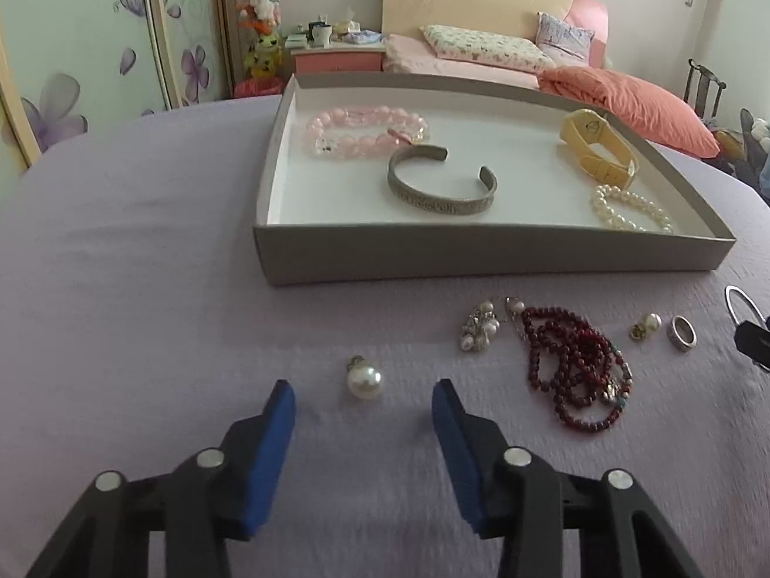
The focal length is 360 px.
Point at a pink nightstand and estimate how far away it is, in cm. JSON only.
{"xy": [341, 57], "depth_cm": 148.6}
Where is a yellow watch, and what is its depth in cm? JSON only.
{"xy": [583, 128], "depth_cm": 24.8}
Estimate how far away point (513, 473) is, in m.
0.07
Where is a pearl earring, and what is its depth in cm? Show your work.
Location: (364, 380)
Edges: (347, 367), (379, 392)
Apparent size = √((379 - 347)² + (392 - 367)²) = 41 px
True size ≈ 1.5 cm
Depth = focal length · true size / apparent size = 360 · 1.5 / 41 = 13.2 cm
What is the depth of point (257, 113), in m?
0.28
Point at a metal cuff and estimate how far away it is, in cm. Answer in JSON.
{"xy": [416, 198], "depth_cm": 19.1}
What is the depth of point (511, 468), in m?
0.07
